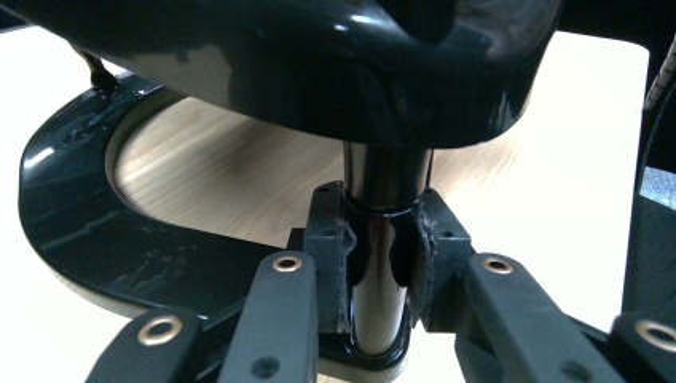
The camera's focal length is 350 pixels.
Checking: how far is the surface at (225, 214) from the surface at (295, 256)? Answer: Going straight from the surface at (225, 214) to the surface at (295, 256) covers 11 centimeters.
What's the distance from my viewpoint to the surface at (225, 214)? Answer: From the lens, the surface at (225, 214) is about 17 centimeters away.
How far off is the surface at (295, 256) from whoever took this picture? Answer: The depth of the surface at (295, 256) is 7 centimeters.
The surface at (144, 53) or the surface at (217, 300): which one is farther away from the camera? Answer: Between the surface at (144, 53) and the surface at (217, 300), the one lying at greater depth is the surface at (217, 300).
Please report the distance between the lens and the surface at (219, 141). Answer: The range from the camera to the surface at (219, 141) is 22 centimeters.
how far between the surface at (219, 141) and the surface at (217, 300) Answer: Between the surface at (219, 141) and the surface at (217, 300), the distance is 12 centimeters.
Depth of the surface at (128, 243) from the viewer? Answer: The surface at (128, 243) sits 16 centimeters from the camera.
